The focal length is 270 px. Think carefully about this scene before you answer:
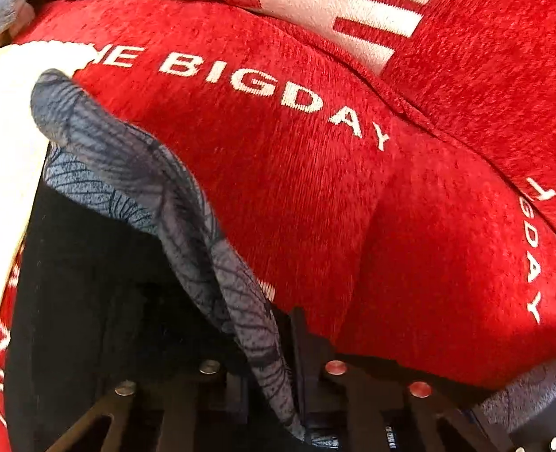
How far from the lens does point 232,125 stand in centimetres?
13.7

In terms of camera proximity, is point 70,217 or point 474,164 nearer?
point 70,217

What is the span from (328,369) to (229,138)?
4.53 inches

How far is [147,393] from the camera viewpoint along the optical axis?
2.42 inches

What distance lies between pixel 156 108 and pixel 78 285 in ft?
0.324

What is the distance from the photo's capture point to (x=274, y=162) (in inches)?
5.43

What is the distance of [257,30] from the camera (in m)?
0.156

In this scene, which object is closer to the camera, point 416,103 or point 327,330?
point 327,330

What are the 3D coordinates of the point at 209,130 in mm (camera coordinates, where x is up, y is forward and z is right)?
(50, 133, -35)

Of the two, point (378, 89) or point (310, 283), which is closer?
point (310, 283)

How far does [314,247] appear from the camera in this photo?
0.435 feet

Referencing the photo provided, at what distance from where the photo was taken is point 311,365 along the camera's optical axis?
0.260 feet

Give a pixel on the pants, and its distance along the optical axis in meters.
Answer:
[165,208], 0.092 meters

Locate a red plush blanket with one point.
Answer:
(315, 190)

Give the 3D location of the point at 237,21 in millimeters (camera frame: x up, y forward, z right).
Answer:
(148, 155, -28)

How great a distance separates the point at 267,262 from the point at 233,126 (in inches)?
2.88

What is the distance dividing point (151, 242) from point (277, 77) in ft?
0.397

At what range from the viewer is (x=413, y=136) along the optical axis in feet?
0.590

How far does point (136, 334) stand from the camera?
3.72 inches
